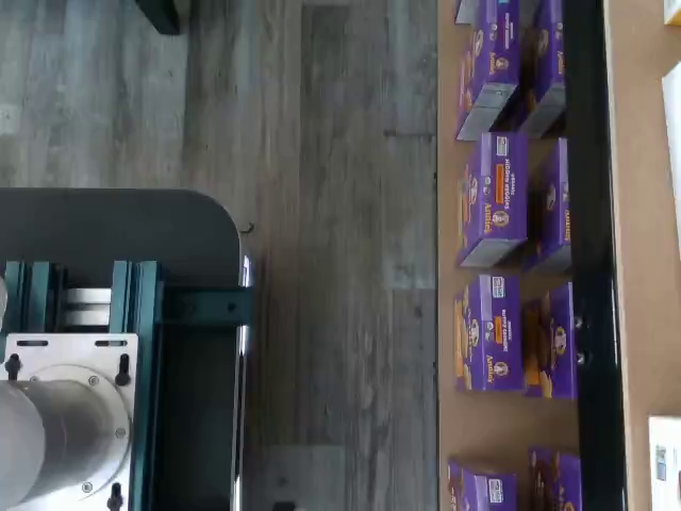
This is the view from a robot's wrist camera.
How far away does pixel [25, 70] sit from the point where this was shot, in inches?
43.7 inches

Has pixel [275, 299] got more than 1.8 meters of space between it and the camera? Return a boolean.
False

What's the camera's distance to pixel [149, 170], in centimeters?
107.7 centimeters

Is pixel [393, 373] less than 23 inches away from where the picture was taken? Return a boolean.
False

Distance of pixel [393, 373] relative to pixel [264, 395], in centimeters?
20.7 centimeters

